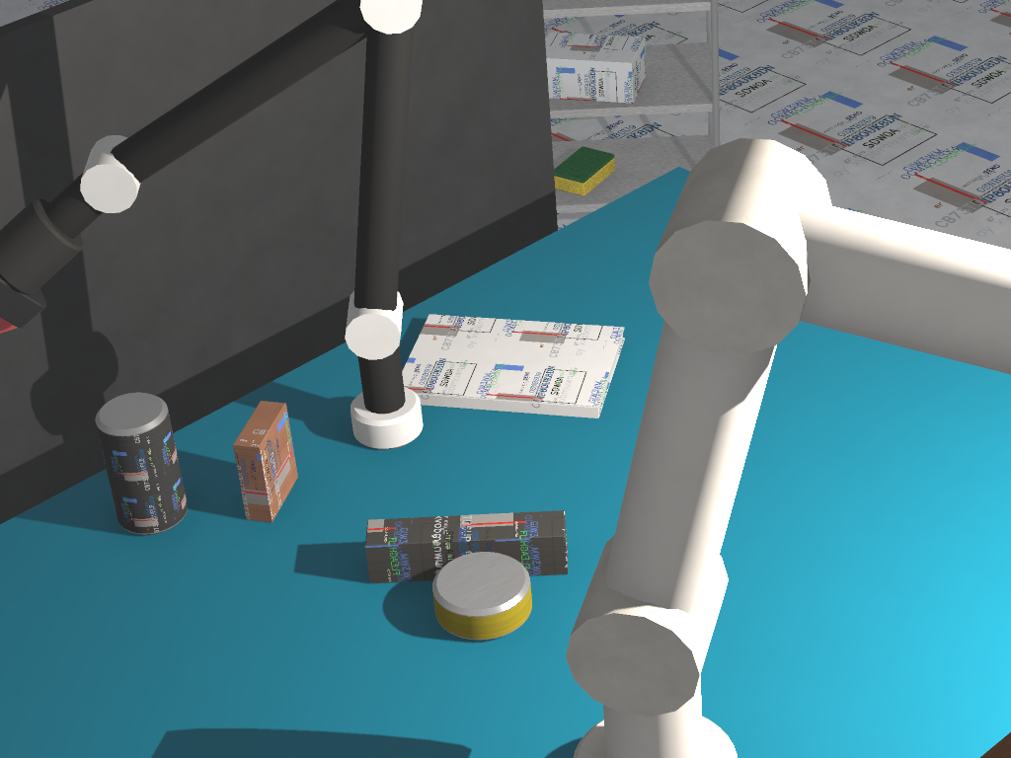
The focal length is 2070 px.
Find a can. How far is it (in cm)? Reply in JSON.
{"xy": [141, 463], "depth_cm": 188.0}
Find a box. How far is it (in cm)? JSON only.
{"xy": [462, 536], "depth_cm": 182.4}
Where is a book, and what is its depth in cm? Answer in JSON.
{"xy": [513, 365], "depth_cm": 209.4}
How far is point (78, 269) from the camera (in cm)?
220.5
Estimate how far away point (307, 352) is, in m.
2.482
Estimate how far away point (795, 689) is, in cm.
169.9
